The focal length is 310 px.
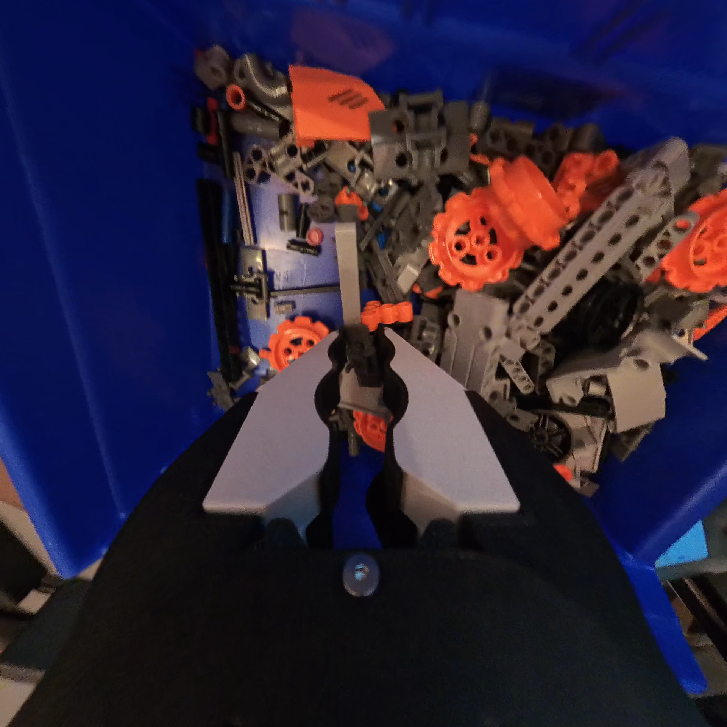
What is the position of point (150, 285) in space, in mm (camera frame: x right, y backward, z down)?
(-90, -128, -33)

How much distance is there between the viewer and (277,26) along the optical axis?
96mm

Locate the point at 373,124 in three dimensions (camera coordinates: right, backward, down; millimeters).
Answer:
(4, -114, -89)

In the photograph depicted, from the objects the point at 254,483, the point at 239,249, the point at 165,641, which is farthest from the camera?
the point at 239,249

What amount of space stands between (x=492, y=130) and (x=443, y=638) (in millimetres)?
150

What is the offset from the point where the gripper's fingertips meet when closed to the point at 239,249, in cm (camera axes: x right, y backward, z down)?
(-6.4, -0.6, -4.4)

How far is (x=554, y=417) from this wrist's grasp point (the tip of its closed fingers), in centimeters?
11.0

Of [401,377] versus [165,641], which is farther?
[401,377]

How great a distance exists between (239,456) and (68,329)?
0.080 m

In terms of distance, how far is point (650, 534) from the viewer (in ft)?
0.544

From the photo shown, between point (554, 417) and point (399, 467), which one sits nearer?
point (399, 467)

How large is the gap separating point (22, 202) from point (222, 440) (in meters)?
0.083

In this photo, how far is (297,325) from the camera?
161 mm

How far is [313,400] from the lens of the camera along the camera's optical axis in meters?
0.091

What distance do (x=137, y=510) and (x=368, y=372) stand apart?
10.4 centimetres

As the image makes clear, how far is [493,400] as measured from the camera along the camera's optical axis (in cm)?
15.6

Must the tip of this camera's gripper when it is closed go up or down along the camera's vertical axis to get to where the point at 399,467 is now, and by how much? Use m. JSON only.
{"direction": "down", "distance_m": 0.040}

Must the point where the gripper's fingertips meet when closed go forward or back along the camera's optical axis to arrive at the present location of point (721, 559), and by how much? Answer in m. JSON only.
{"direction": "forward", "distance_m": 0.062}

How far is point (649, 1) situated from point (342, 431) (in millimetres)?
195

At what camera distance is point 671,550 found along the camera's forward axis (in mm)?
211

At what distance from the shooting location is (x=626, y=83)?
0.289 ft

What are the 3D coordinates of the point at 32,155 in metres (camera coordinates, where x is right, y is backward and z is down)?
(-0.087, -0.080, -0.055)

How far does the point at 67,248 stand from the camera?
0.309 ft

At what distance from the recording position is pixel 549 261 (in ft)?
0.430

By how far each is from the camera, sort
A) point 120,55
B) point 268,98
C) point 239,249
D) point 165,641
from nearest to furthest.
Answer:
point 165,641 < point 120,55 < point 268,98 < point 239,249

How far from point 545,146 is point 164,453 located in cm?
22.7

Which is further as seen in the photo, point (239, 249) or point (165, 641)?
point (239, 249)
